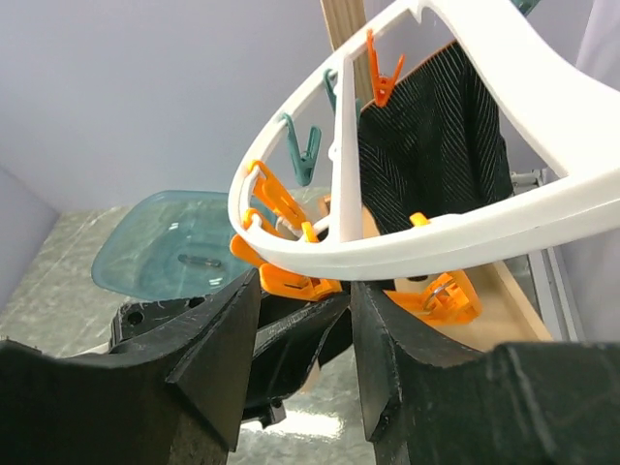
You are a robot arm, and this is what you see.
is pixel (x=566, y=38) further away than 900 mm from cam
no
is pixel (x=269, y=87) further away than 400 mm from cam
yes
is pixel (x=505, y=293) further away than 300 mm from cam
yes
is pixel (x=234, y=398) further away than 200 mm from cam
no
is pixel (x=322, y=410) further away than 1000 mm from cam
no
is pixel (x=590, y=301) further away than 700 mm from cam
no
